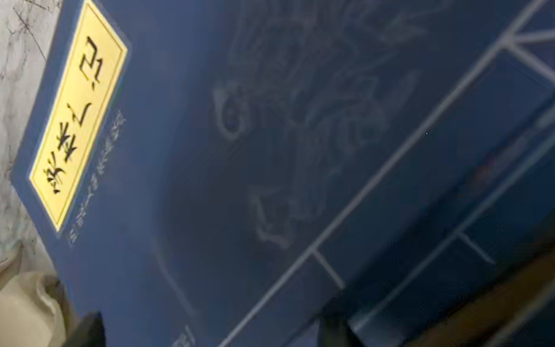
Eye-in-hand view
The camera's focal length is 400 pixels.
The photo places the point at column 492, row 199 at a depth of 9.2 centimetres.
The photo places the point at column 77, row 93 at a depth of 14.0 centimetres.
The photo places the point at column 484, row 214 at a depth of 9.3 centimetres.
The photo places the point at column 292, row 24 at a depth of 9.1 centimetres.
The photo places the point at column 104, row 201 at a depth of 14.1 centimetres.
